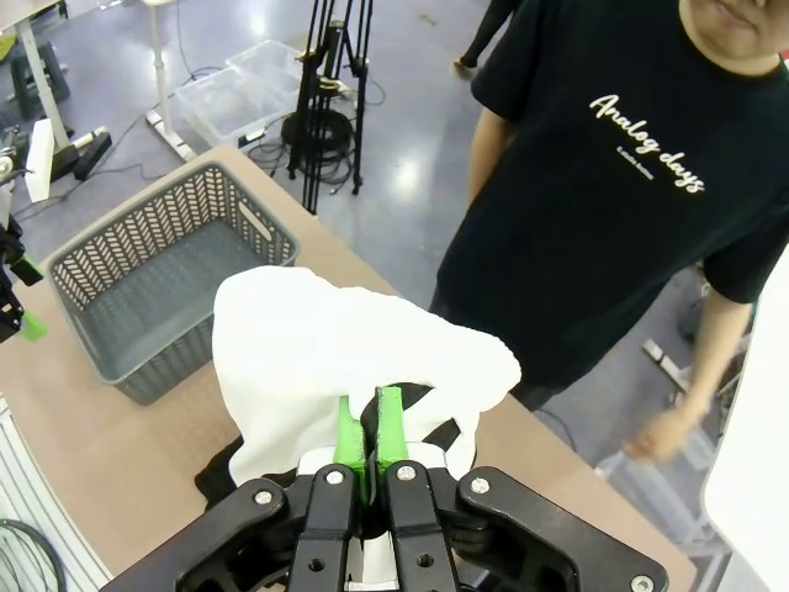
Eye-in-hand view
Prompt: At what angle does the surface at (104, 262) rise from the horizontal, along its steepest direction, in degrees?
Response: 87 degrees.

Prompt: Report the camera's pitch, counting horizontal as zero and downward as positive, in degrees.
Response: 58 degrees.

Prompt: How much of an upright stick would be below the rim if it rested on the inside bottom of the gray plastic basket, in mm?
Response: 116 millimetres.

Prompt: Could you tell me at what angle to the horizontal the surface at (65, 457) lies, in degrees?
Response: 0 degrees.

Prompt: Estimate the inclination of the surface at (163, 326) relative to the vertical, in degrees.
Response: 90 degrees.

